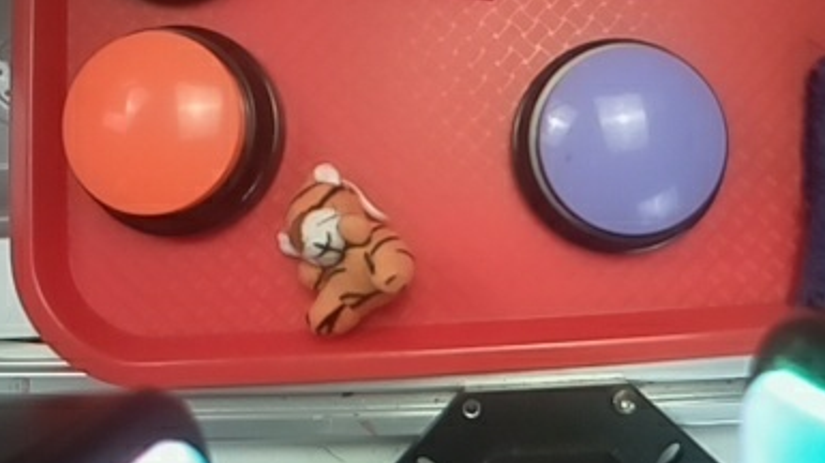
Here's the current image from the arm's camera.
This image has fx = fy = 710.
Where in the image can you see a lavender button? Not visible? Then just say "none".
[626, 140]
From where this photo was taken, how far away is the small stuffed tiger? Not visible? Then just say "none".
10.6in.
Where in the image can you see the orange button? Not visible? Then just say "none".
[159, 125]
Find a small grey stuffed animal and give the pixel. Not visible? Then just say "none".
none
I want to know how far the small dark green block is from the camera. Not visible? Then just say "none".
none
